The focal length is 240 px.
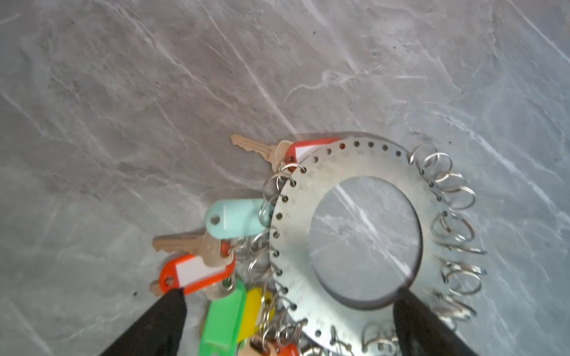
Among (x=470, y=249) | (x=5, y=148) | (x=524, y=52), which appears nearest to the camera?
(x=5, y=148)

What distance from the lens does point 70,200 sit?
16.1 centimetres

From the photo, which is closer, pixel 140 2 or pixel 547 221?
pixel 140 2

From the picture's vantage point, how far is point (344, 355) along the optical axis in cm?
17.2

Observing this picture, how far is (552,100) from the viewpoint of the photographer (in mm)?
208

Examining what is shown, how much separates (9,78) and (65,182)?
7.7cm

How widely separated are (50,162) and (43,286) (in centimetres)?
7.2

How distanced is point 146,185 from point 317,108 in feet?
0.430

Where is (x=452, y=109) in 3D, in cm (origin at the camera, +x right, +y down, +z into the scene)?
(13.8, -5.3, 19.6)

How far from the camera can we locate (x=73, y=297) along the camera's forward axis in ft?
0.515

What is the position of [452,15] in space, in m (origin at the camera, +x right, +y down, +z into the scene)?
(0.147, -0.134, 0.204)

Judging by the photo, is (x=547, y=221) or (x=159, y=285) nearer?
(x=159, y=285)

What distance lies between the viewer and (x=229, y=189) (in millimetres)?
172

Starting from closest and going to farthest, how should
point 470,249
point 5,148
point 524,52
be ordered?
1. point 5,148
2. point 470,249
3. point 524,52

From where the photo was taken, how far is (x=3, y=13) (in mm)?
165

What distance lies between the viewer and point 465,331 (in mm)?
182

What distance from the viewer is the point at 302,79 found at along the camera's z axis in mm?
184

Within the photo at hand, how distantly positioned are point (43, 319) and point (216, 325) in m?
0.102

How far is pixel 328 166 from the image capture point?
0.178m

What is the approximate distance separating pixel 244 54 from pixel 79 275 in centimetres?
17.5

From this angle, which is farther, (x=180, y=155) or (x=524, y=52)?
(x=524, y=52)

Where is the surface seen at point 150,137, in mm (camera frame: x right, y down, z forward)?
(-93, -27, 169)

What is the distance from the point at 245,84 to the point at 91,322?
174 millimetres
